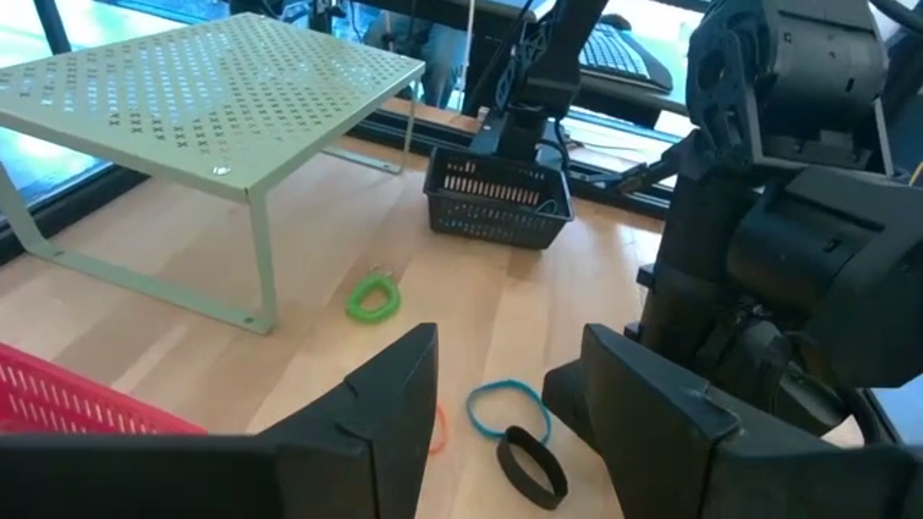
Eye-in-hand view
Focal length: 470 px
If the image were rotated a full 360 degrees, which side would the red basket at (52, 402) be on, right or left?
left
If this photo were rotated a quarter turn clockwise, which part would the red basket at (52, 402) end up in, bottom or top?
top
